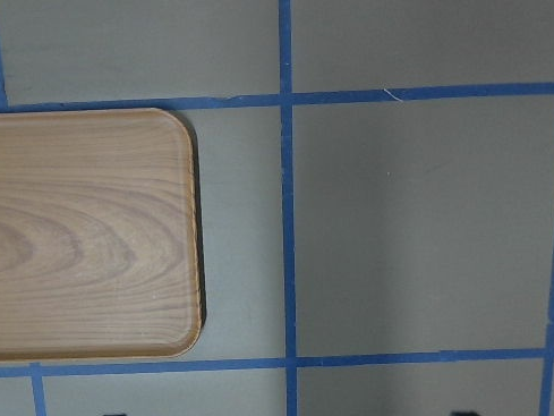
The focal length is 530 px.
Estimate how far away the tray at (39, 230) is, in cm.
48.7
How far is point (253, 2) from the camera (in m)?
0.431
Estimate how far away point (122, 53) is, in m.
0.440
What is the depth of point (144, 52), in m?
0.440
